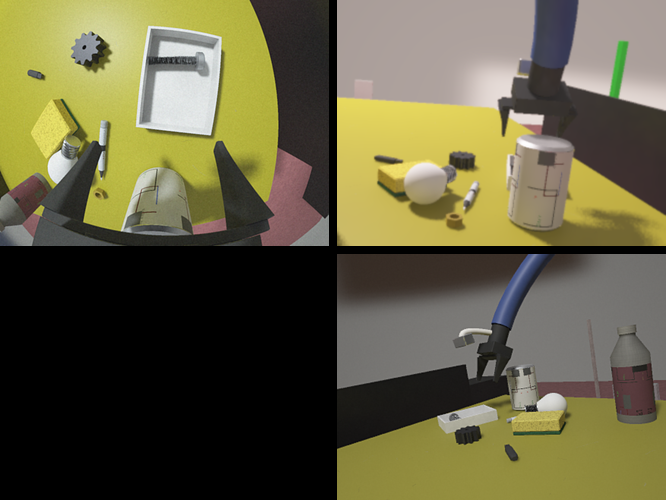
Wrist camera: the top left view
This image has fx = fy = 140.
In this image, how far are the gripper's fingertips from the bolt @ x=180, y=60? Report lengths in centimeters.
The gap is 10.8 centimeters.

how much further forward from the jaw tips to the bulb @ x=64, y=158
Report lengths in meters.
0.022 meters ahead.

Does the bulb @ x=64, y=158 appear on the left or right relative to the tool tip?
Left, I think.

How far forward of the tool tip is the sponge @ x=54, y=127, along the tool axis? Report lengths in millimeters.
The sponge @ x=54, y=127 is 52 millimeters ahead.

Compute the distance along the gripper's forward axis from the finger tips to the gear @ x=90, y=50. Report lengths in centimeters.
10.6 centimeters in the pointing direction.

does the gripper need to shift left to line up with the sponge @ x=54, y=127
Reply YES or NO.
YES

